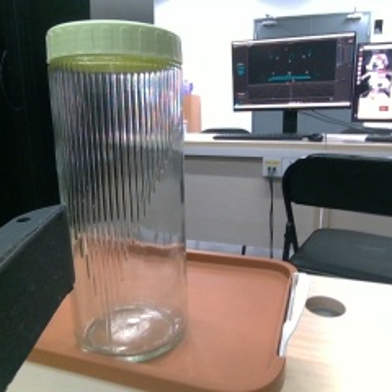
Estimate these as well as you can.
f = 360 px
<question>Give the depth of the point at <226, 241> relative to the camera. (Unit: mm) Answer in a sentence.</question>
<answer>Relative to the camera, the point at <226, 241> sits at a depth of 1683 mm.</answer>
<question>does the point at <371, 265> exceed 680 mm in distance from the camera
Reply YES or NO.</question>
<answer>YES.</answer>
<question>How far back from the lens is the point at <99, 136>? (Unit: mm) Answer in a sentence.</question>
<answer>The point at <99, 136> lies at roughly 188 mm from the camera.</answer>
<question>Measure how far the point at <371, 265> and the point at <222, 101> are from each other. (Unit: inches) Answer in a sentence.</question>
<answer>Going straight from the point at <371, 265> to the point at <222, 101> covers 144.4 in.</answer>
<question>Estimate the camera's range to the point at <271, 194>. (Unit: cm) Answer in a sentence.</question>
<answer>Relative to the camera, the point at <271, 194> sits at a depth of 154.4 cm.</answer>
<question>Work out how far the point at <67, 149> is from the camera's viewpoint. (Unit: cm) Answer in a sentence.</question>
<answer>The point at <67, 149> appears at a camera distance of 19.7 cm.</answer>
